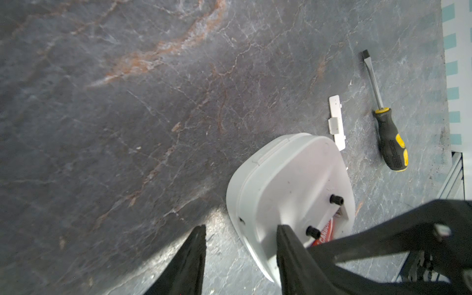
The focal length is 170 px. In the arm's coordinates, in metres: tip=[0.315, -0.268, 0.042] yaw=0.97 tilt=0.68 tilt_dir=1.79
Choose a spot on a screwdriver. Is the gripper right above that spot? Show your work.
Screwdriver: pixel (394, 152)
Spot straight below the gripper: (218, 216)
Error right in the picture ≈ 0.237 m
Error up in the picture ≈ 0.040 m
Picture right, in the arm's axes = (cos(yaw), sin(yaw)) = (cos(0.97), sin(0.97)) = (0.565, 0.825)
Picture up, in the arm's axes = (-sin(yaw), cos(yaw)) = (-0.825, 0.565)
Move = error right × picture right + error up × picture up = 0.237 × (0.565, 0.825) + 0.040 × (-0.825, 0.565) = (0.101, 0.218) m
Target = tip + move = (0.315, -0.268) + (0.101, 0.218) = (0.416, -0.050) m
Length of the move = √(0.101² + 0.218²) = 0.240 m
Lined up (within 0.02 m)? 0.240 ≥ 0.02, so no
